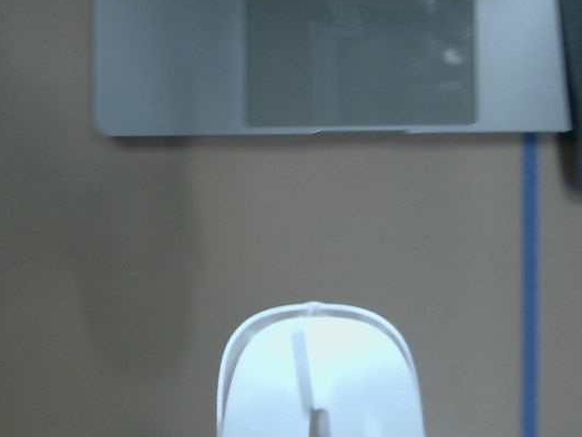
<question>Checking: how far is the spot at pixel (111, 345) from my camera right now, in millimetres?</question>
<answer>About 293mm</answer>
<question>does the spot at pixel (430, 272) sit further than 730mm away from the lens</question>
<answer>Nope</answer>
<question>Please report the distance between the lens and the spot at pixel (212, 174). Give it in millimetres.</question>
<answer>About 298mm</answer>
<question>Is the spot at pixel (289, 387) less than 400mm out from the lens?</question>
<answer>Yep</answer>
